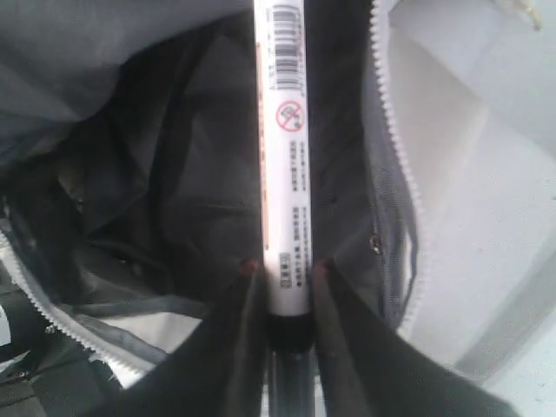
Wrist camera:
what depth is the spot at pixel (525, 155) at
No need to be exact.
10 in
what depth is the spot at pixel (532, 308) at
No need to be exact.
10 in
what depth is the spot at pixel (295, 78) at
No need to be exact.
5 in
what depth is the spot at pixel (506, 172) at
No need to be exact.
10 in
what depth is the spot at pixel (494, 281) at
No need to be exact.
10 in
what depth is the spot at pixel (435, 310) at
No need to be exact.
11 in
